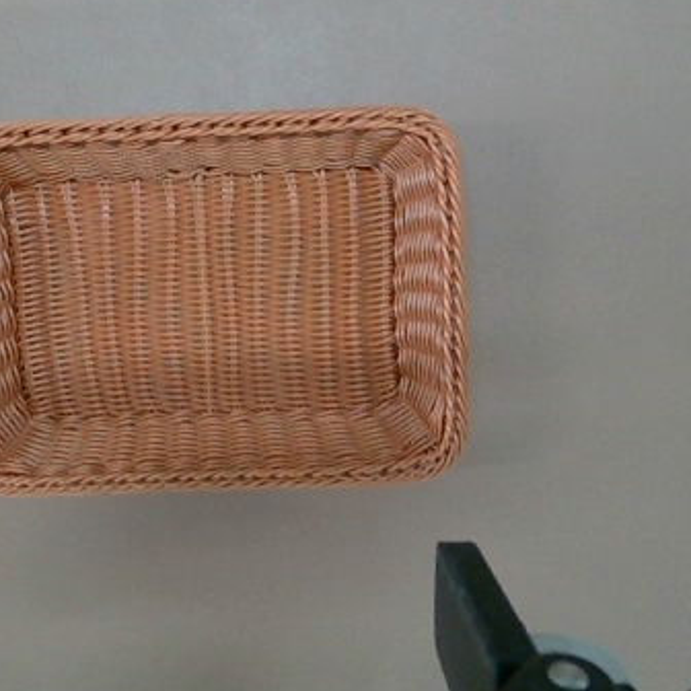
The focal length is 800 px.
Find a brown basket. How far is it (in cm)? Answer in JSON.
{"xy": [179, 301], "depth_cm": 57.0}
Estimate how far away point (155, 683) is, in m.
0.603
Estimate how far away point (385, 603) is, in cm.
59.4
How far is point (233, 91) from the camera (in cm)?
55.7
